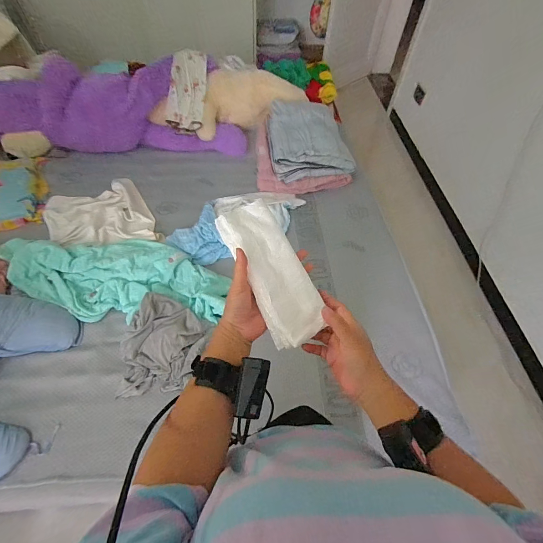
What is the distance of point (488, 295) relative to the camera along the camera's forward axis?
5.981 ft

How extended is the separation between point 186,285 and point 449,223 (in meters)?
2.032

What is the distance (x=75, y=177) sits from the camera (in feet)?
5.359

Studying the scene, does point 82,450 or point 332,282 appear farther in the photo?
point 332,282

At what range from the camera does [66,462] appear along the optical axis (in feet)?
3.018

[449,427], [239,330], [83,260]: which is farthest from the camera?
[83,260]

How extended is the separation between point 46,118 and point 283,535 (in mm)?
2070

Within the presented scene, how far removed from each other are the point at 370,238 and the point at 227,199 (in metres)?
0.697

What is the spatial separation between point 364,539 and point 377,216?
1.411 metres

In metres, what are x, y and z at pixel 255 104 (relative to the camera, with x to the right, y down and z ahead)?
(-0.096, -0.998, 1.826)

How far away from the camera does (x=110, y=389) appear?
0.990m

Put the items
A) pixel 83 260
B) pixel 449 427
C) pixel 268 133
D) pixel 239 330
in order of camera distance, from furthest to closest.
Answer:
pixel 268 133 → pixel 83 260 → pixel 449 427 → pixel 239 330

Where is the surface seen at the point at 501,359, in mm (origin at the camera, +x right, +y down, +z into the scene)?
(1286, 491, 1715)

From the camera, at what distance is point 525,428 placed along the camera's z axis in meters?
1.584

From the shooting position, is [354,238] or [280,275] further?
[354,238]

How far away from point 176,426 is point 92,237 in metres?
1.240

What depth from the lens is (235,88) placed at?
1.774 meters

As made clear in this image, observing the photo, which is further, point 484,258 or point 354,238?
point 484,258

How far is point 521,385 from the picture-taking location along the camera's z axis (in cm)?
162.7

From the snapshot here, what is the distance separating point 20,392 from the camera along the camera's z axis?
96.9cm

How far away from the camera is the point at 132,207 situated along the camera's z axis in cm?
145.4

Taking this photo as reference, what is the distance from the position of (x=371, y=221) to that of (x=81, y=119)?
161.4cm

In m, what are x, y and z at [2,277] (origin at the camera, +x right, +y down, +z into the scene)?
(-1.042, 0.024, 1.185)
